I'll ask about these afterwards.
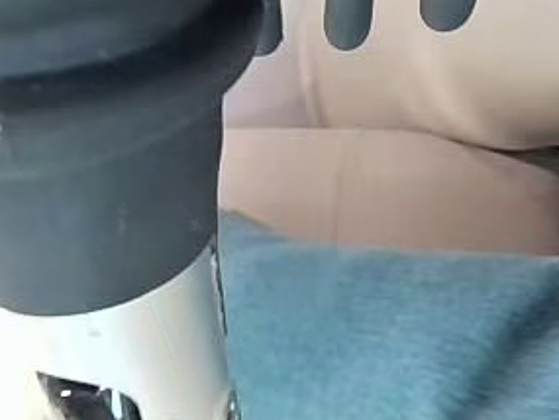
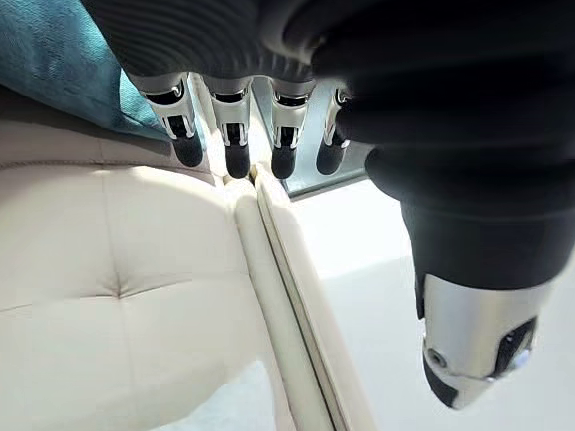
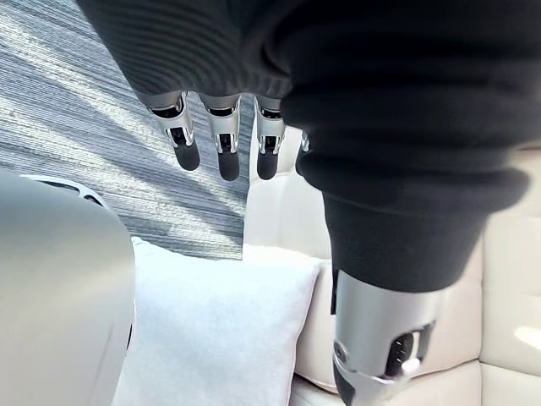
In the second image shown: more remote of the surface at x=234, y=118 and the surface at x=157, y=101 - The surface at x=234, y=118
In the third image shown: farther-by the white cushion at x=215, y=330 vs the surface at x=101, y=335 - 29 cm
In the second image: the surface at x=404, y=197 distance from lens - 6 cm
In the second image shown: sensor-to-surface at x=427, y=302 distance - 7 cm
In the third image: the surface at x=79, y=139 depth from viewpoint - 54 cm
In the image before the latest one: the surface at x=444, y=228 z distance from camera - 6 cm
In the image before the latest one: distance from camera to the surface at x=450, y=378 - 8 cm
